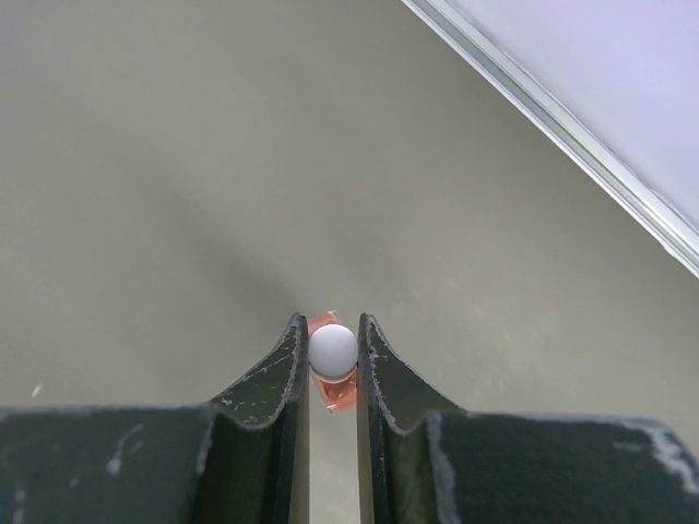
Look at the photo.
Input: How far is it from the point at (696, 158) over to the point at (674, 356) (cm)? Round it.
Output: around 11 cm
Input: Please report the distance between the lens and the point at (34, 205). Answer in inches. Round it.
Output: around 10 in
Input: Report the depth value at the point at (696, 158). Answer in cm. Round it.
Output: around 24 cm
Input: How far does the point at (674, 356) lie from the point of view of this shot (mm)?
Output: around 249 mm
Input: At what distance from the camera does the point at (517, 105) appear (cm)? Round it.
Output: around 26 cm
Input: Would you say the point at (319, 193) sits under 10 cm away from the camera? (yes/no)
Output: no
